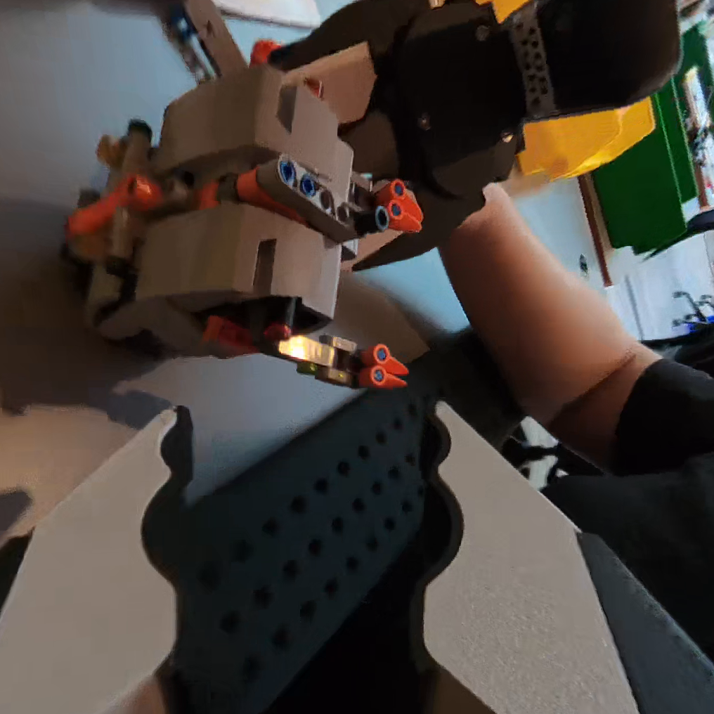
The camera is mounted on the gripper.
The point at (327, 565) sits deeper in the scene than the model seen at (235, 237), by 116 mm.
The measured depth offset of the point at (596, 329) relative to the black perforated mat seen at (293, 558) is 184 mm.
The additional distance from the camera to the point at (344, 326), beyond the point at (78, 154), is 121 mm.
